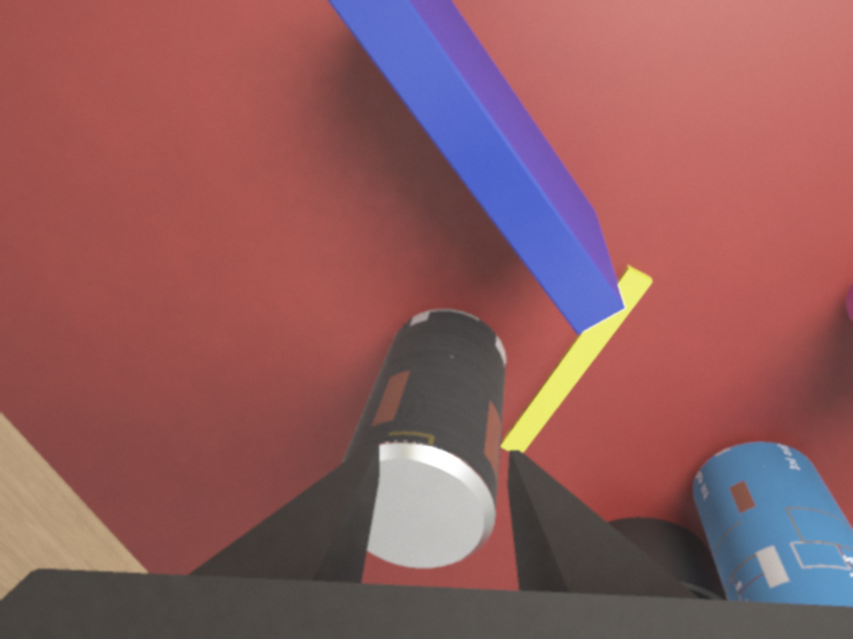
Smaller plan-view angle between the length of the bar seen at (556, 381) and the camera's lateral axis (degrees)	65
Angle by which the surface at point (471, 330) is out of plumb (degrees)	0
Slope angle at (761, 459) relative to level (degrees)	90
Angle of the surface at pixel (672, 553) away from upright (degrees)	5
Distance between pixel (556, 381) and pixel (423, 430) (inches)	5.0
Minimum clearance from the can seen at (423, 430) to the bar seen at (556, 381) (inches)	0.8
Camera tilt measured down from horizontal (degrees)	61
